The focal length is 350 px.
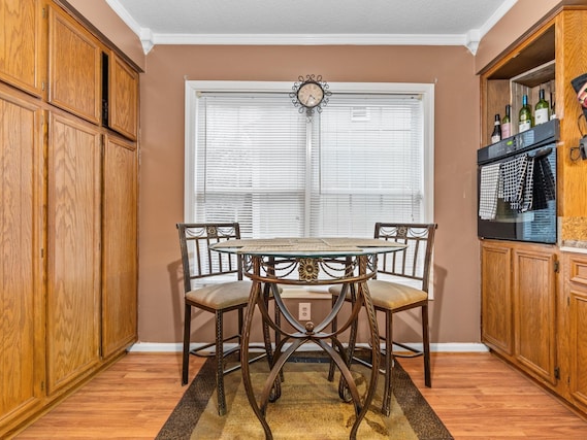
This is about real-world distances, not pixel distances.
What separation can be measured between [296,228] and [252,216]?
36 cm

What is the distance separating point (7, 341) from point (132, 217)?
3.88 ft

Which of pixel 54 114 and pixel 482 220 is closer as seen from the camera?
pixel 54 114

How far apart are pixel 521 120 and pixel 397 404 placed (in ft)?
6.70

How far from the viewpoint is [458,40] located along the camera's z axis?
2.63 m

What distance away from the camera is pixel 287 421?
1.72 metres

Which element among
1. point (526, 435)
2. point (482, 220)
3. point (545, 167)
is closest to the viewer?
point (526, 435)

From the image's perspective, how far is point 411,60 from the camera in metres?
2.67

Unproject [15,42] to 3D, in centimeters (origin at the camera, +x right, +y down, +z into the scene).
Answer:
(-125, -80, 161)

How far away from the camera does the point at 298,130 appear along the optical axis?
2739 mm

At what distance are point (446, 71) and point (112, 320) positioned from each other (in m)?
3.05

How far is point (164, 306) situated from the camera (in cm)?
272

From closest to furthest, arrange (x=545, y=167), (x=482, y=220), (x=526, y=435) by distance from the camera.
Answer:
(x=526, y=435) < (x=545, y=167) < (x=482, y=220)

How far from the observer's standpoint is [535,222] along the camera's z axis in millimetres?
1978

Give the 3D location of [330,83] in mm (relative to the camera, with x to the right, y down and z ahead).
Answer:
(292, -1063, 2682)

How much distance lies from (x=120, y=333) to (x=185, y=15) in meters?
2.28

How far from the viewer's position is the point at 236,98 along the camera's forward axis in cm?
275

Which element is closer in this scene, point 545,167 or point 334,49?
point 545,167

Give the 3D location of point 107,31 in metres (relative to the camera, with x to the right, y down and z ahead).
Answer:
(-1.18, -1.21, 2.25)

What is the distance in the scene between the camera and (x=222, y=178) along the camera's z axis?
2.76 meters

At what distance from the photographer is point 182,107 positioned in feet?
8.95

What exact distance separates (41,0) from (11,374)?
1.79m

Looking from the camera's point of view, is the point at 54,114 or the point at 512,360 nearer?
the point at 54,114
